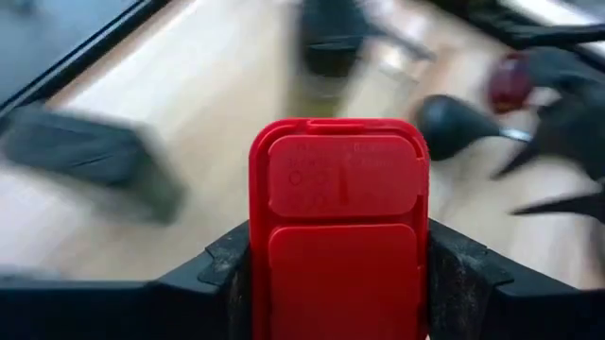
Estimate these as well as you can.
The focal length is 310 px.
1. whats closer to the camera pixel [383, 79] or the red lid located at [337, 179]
The red lid located at [337, 179] is in front.
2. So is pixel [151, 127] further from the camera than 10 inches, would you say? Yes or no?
Yes.
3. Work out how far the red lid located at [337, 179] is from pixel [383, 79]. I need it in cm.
42.6 centimetres or so.
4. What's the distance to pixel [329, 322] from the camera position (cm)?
Close to 7.8 centimetres.
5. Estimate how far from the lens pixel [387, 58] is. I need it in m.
0.482 metres.
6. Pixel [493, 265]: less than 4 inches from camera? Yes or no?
Yes.
